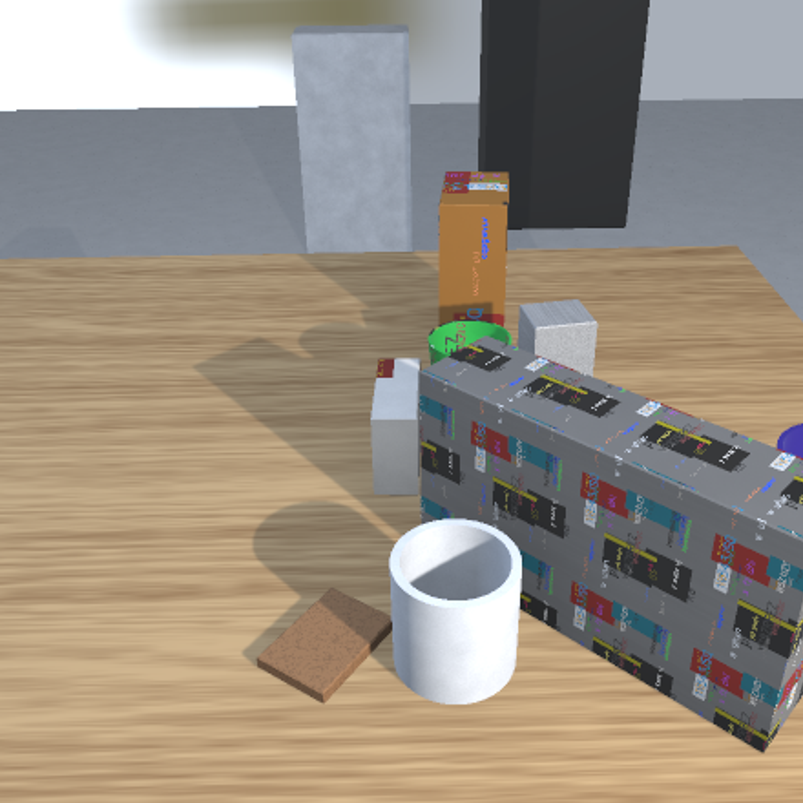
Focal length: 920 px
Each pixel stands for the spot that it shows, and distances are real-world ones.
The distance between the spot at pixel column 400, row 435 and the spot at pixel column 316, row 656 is 13.5 cm.
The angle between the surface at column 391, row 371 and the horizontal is 0 degrees.
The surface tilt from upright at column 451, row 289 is 0 degrees.
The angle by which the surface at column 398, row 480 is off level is 90 degrees.
